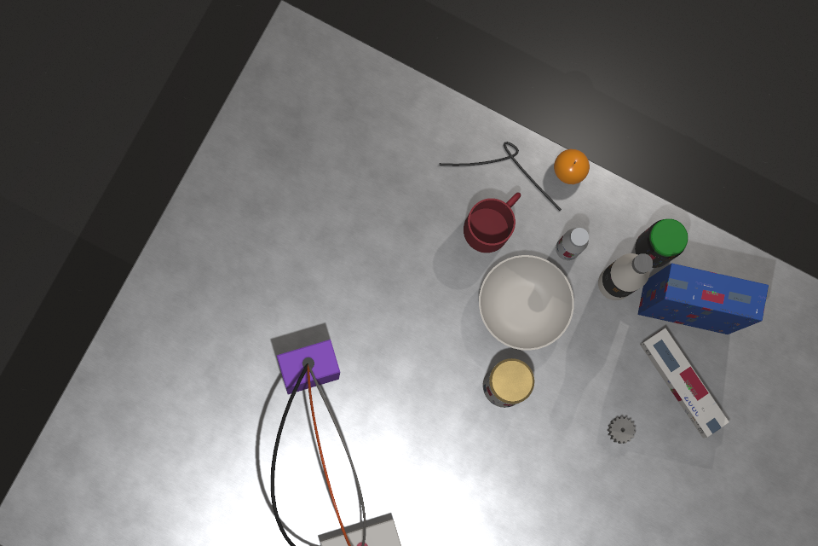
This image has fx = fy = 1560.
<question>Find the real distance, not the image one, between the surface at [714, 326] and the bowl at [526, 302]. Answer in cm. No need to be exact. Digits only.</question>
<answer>32</answer>
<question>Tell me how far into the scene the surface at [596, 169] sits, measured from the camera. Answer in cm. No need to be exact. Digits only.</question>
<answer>270</answer>
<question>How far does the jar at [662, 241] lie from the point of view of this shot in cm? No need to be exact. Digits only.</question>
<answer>256</answer>
